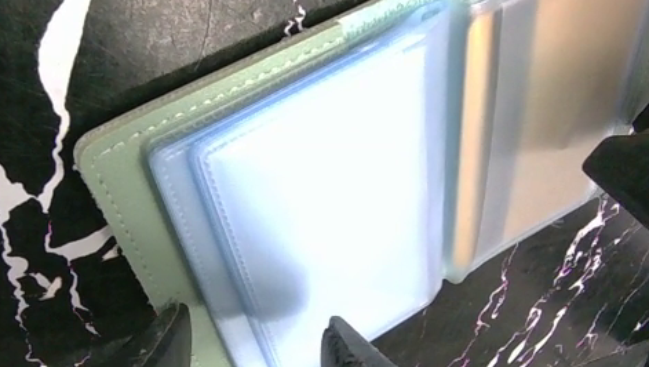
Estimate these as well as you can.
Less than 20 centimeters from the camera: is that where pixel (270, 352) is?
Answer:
yep
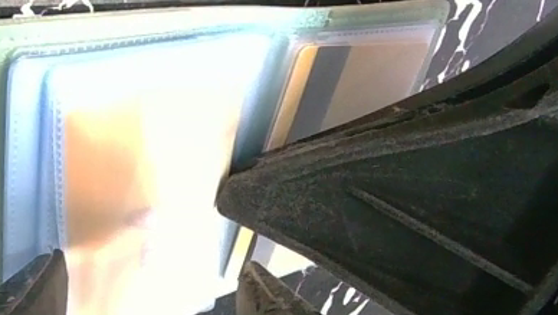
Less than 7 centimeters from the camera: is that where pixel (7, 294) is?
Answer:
nope
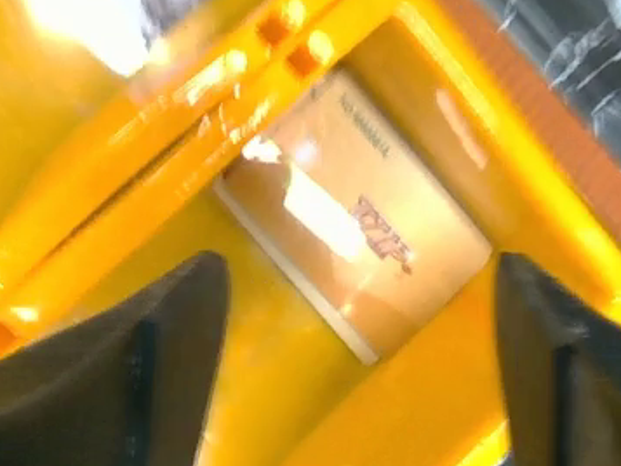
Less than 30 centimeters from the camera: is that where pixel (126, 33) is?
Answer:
yep
